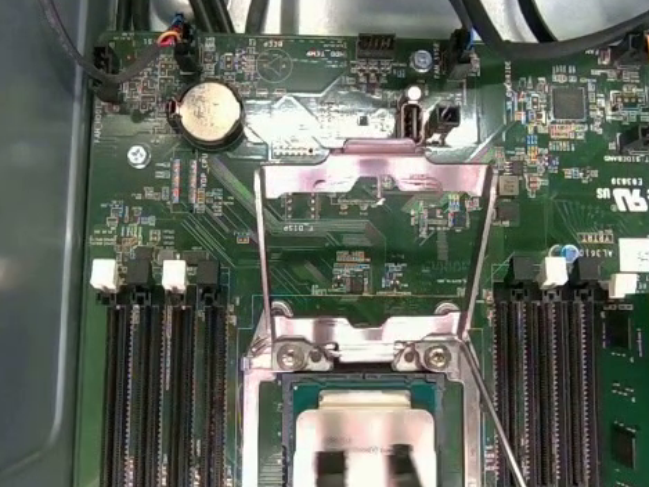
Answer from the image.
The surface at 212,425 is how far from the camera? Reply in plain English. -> The camera sees the surface at 212,425 at a depth of 17.2 centimetres.
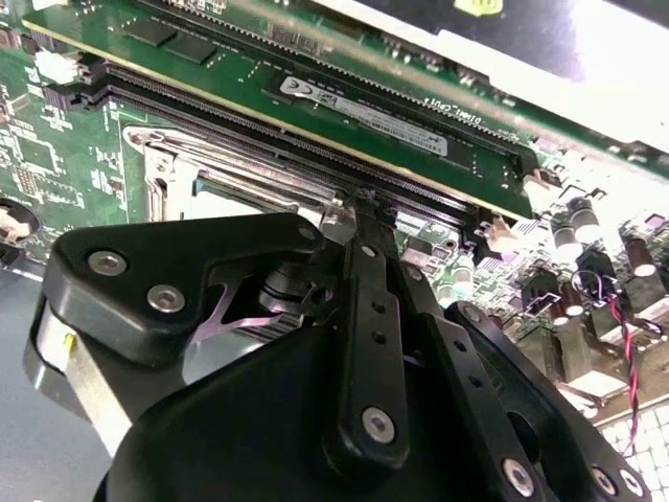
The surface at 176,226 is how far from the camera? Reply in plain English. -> The camera sees the surface at 176,226 at a depth of 9.0 centimetres.
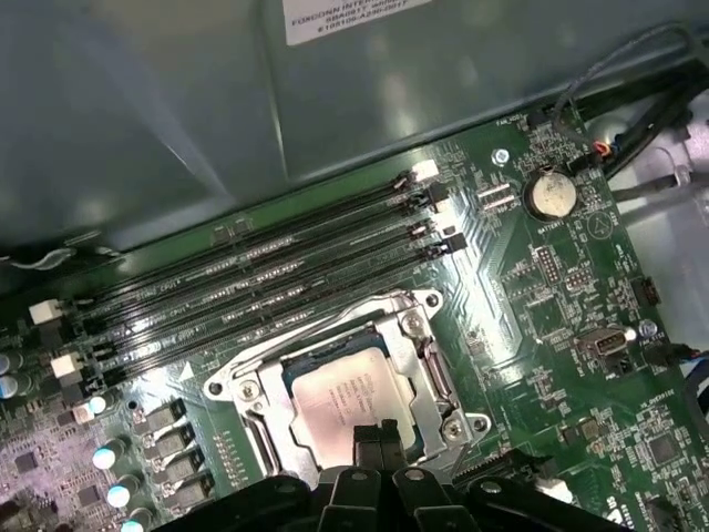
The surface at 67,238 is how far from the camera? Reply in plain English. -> The camera sees the surface at 67,238 at a depth of 14.8 centimetres.
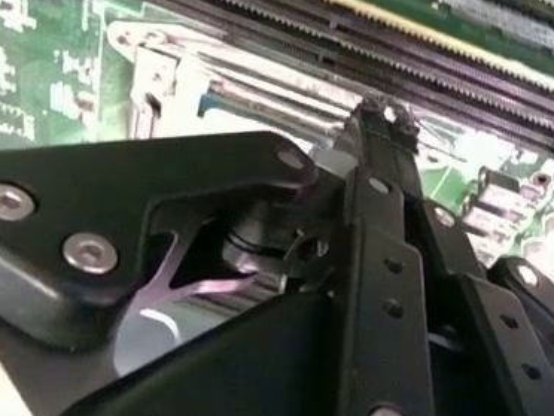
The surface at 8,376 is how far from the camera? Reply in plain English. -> The camera sees the surface at 8,376 at a depth of 6.9 centimetres.
